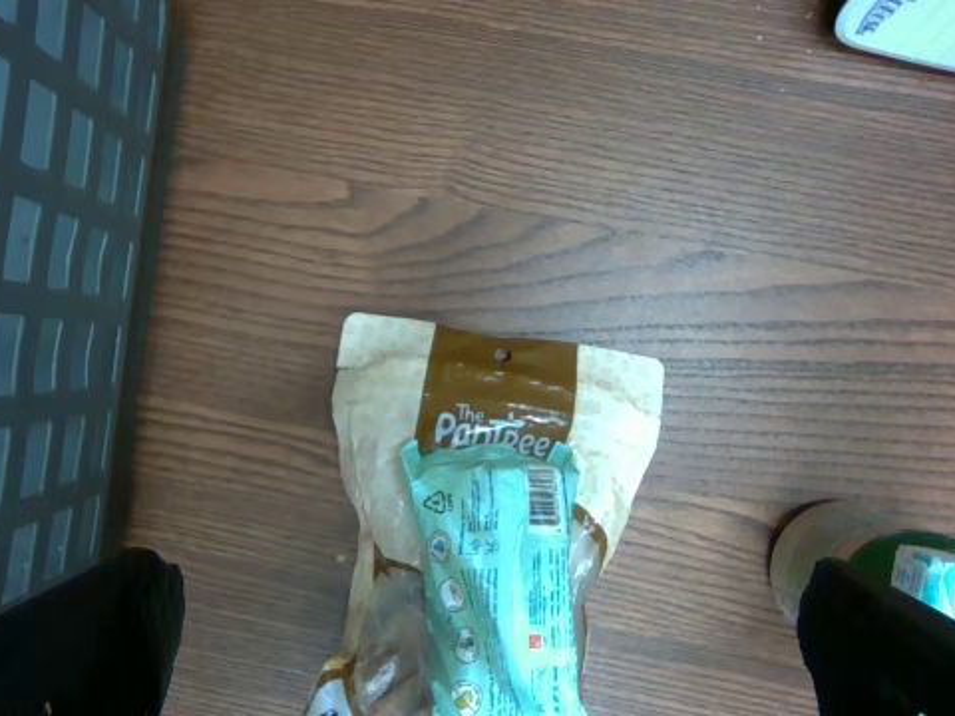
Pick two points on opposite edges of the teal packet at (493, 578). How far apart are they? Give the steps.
True span ≈ 6.0 cm
Edge pixels: (424, 581), (569, 576)
Span in the image = √((569 − 424)² + (581 − 576)²) = 145 px
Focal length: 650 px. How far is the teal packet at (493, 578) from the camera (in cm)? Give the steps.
Depth = focal length × true span / span in the image = 650 × 6.0 / 145 = 26.9 cm
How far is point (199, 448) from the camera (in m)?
0.32
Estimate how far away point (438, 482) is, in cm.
25.9
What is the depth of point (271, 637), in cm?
31.5
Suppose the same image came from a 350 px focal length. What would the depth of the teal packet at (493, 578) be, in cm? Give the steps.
Depth = focal length × true span / span in the image = 350 × 6.0 / 145 = 14.5 cm
